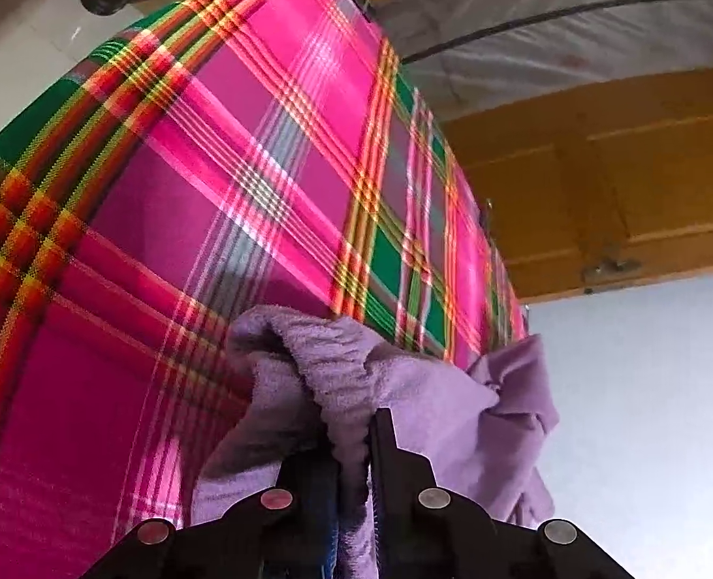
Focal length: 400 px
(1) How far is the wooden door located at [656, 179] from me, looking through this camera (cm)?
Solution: roughly 102.3 cm
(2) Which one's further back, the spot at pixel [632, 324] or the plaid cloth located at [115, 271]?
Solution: the spot at pixel [632, 324]
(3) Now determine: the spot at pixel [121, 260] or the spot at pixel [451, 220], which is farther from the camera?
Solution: the spot at pixel [451, 220]
